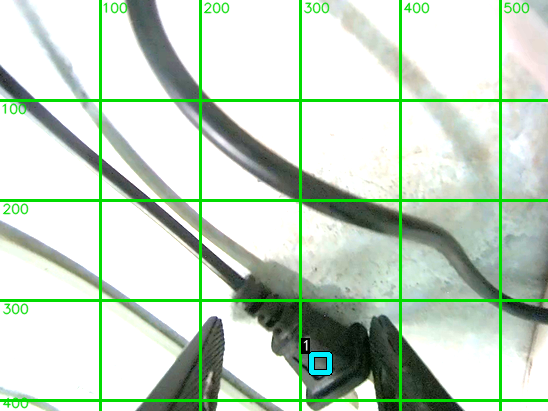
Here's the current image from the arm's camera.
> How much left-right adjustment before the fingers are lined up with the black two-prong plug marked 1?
0.4 inches right
